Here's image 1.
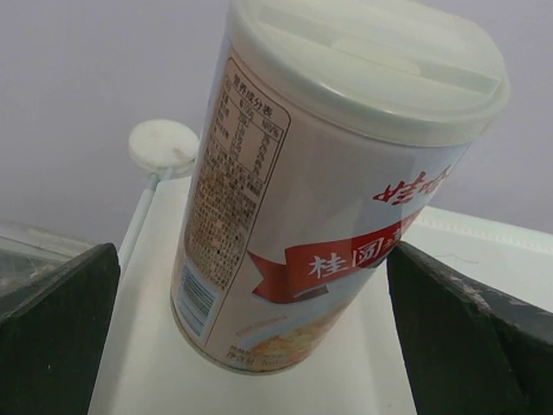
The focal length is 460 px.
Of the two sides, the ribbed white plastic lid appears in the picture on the right.
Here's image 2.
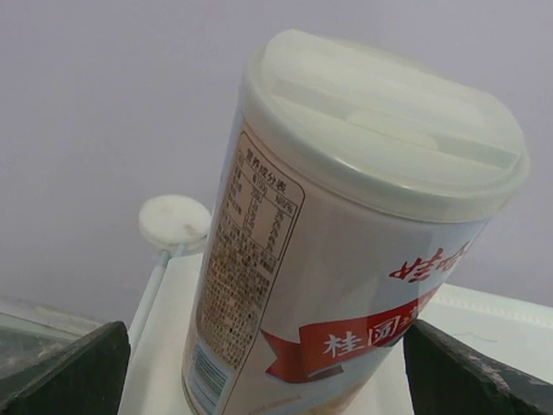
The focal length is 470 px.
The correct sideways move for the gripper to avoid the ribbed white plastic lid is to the left.
